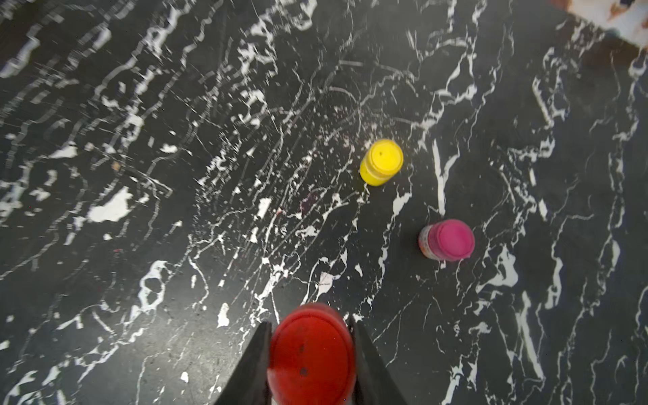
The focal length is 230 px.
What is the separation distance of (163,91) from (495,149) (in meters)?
0.371

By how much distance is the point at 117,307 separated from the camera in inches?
7.91

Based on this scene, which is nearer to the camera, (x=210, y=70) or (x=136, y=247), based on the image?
(x=136, y=247)

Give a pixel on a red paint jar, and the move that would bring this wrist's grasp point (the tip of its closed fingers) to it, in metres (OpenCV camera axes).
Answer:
(309,354), offset (-0.002, -0.002, -0.016)

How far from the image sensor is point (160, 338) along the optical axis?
7.83 inches

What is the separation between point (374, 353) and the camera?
7.6 centimetres

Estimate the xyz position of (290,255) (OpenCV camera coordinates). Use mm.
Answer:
(-23, 46, 219)

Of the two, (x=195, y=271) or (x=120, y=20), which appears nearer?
(x=195, y=271)

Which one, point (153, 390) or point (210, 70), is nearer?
point (153, 390)

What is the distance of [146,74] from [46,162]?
0.124m

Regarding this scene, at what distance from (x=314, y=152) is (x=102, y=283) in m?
0.226

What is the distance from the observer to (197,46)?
0.253 meters

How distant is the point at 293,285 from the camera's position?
214mm

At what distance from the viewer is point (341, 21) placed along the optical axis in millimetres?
275

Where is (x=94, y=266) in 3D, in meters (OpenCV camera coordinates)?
(-0.200, 0.052, 0.206)

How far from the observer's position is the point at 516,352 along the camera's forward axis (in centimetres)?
21.9

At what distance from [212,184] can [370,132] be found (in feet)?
0.573

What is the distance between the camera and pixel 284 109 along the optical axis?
24.7 centimetres

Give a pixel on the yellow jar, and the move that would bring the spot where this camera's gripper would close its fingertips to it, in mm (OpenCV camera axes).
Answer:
[381,161], offset (61, -88, 113)
